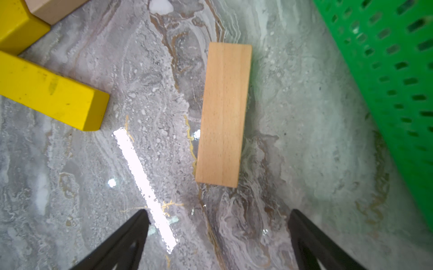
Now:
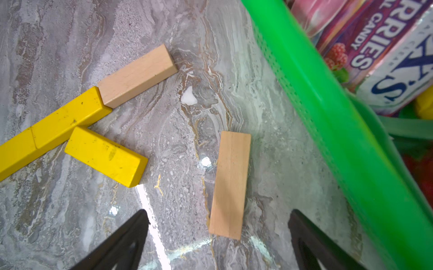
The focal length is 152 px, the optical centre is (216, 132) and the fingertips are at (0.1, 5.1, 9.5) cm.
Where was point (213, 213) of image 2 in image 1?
[201, 157]
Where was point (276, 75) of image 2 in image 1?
out of view
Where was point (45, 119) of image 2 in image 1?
out of view
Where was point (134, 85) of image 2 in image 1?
out of view
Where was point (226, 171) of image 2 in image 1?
[217, 100]
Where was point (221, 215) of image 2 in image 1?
[211, 159]
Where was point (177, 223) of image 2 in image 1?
[155, 175]
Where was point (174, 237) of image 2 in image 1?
[153, 191]
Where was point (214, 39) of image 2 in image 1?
out of view
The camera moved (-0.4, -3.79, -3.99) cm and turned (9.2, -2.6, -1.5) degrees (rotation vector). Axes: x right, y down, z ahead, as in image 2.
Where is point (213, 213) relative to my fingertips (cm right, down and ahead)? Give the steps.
In image 1: (201, 157)
Lens distortion: small, but non-square pixels can throw off triangulation
Estimated depth ~ 13.9 cm
Right of the camera ~ -0.2 cm
Down from the camera ~ 6.9 cm
Offset = (right, down, depth) - fingertips = (-0.2, 6.9, 13.9) - (0.1, 5.1, 9.5) = (-0.3, 1.8, 4.4) cm
Between the fingers? no
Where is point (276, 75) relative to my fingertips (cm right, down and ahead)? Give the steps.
In image 1: out of view, so can't triangulate
Estimated depth ~ 15.3 cm
Right of the camera ~ 6.0 cm
Down from the camera ~ -5.4 cm
Offset = (right, down, depth) - fingertips = (6.0, -5.4, 15.3) - (0.1, 5.1, 9.5) = (5.9, -10.5, 5.8) cm
Between the fingers? no
